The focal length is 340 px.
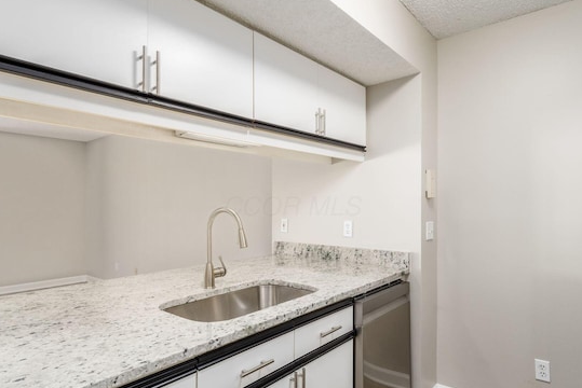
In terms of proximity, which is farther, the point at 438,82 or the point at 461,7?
the point at 438,82

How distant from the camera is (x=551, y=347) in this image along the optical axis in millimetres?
1956

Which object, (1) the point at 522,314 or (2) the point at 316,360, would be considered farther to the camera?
(1) the point at 522,314

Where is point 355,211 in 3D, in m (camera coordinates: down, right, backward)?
(0.13, 0.45, -2.40)

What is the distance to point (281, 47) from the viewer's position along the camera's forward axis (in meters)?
1.73

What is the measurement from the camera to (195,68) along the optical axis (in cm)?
134

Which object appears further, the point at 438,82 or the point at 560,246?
the point at 438,82

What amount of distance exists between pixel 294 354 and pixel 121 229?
2429mm

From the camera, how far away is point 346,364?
5.27ft

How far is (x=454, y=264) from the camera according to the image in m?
2.31

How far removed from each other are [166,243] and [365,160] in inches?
73.0

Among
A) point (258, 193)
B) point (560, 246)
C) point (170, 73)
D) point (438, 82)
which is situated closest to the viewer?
point (170, 73)

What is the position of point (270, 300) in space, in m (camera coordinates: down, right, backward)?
(0.58, -0.11, -1.87)

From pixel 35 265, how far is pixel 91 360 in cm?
375

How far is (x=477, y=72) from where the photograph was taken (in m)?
2.27

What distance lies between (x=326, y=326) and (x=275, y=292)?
44 cm

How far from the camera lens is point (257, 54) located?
160 centimetres

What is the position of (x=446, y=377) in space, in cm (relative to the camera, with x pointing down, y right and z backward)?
(126, 106, -231)

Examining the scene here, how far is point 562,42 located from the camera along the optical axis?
199cm

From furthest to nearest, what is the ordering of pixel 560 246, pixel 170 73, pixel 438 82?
pixel 438 82
pixel 560 246
pixel 170 73

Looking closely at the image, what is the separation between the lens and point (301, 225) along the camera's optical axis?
2641mm

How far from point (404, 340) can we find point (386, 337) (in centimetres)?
26

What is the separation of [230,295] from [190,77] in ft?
3.38
